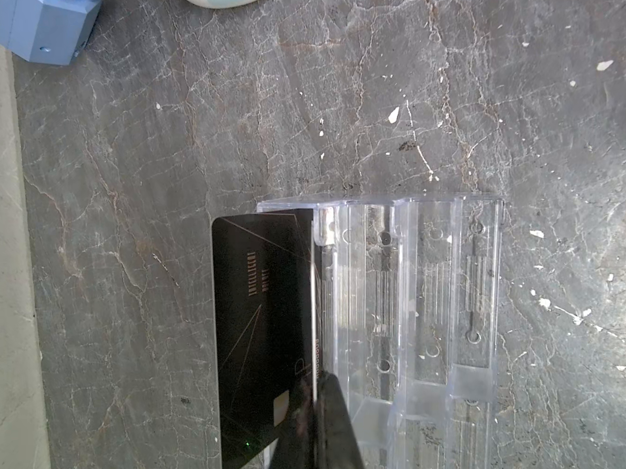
The surface at (221, 19) has a depth from the camera of 0.212m.
The estimated depth of the surface at (455, 95) from the camera is 0.176m.
For the surface at (346, 161) versus the surface at (108, 328), the deeper object is the surface at (108, 328).
